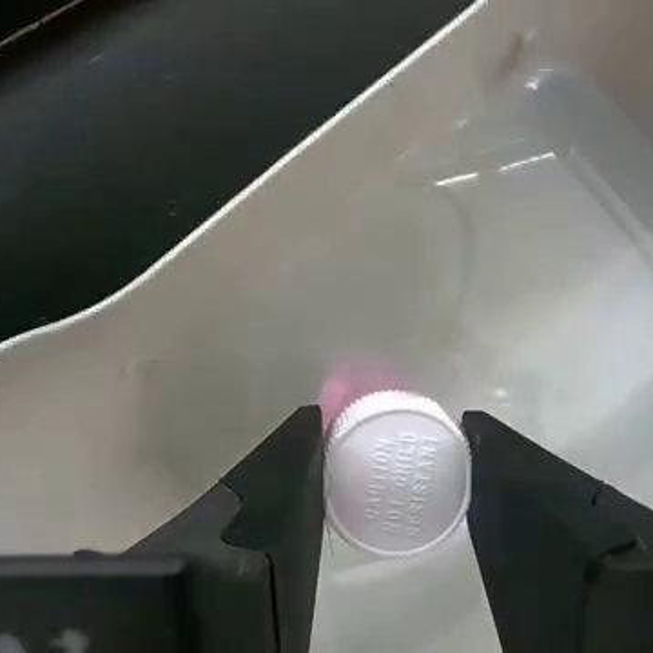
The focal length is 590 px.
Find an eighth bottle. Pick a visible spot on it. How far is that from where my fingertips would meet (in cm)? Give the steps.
Where the fingertips would meet: pixel (395, 434), depth ≈ 11.0 cm
Eighth bottle: pixel (394, 481), depth ≈ 9.5 cm
Forward = object depth − fingertip depth = 9.5 − 11.0 = -1.5 cm
Right of the fingertips ≈ -0.1 cm
Down from the fingertips ≈ 0.5 cm
Total distance = √(forward² + right² + down²) = √((-1.5)² + (-0.1)² + 0.5²) = 1.6 cm
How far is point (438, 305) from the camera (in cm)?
18.0
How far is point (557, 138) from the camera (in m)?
0.179
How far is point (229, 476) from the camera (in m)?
0.077
